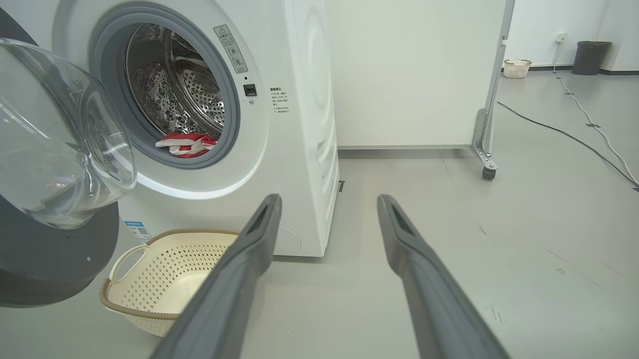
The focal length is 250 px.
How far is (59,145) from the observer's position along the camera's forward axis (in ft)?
1.01

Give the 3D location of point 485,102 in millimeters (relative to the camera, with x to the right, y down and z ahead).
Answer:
(648, -369, 935)

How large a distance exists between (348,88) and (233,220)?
0.69 metres

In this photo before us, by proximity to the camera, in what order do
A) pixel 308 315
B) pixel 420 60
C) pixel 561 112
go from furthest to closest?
pixel 561 112, pixel 420 60, pixel 308 315

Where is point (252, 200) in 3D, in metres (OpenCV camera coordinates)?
(-0.162, 0.007, 0.591)

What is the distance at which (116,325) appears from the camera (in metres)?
0.58

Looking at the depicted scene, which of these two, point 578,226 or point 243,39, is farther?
point 578,226

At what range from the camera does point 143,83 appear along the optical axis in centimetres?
59.7

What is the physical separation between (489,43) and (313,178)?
0.82 m

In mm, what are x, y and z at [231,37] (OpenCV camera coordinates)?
(-149, -272, 410)

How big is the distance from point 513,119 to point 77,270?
198.7 centimetres

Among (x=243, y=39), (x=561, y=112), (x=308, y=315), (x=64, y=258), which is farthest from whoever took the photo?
(x=561, y=112)

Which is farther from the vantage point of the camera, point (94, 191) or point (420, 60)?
point (420, 60)

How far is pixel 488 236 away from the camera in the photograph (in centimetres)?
70.9

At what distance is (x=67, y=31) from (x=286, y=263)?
710 mm

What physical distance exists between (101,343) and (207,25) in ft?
2.40

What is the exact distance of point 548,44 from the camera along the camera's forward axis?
7.586 feet

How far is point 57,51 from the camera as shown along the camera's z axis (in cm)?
46.2

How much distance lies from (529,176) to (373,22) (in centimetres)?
83.9

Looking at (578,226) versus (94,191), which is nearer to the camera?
(94,191)

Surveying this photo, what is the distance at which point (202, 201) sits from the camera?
2.027 ft

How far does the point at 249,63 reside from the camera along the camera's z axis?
0.43 metres

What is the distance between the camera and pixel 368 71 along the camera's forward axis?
931 mm
